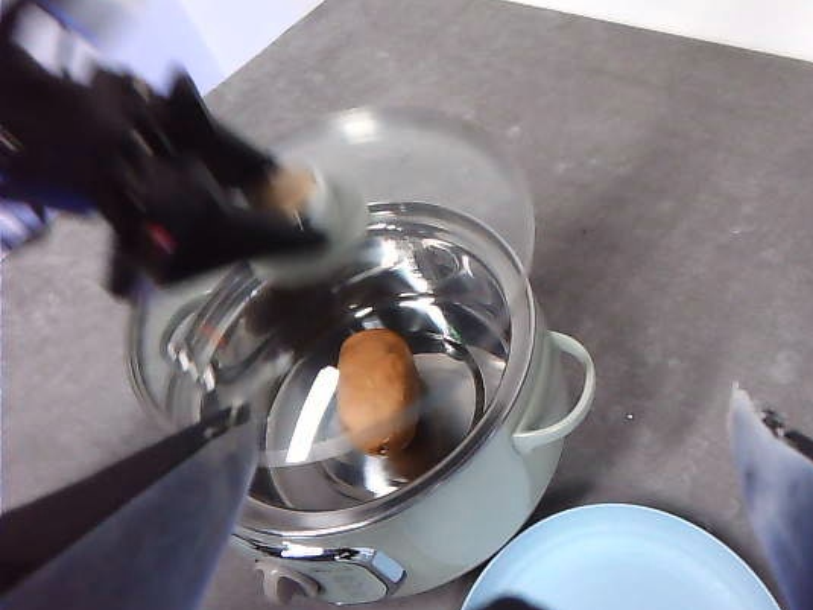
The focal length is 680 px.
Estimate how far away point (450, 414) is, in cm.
51.0
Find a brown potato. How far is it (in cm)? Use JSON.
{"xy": [380, 388], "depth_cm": 43.0}
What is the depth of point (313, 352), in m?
0.53
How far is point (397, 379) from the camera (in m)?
0.44
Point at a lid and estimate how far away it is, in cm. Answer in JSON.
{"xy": [464, 180], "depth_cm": 67.2}
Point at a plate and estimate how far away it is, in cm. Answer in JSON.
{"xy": [632, 580], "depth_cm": 42.6}
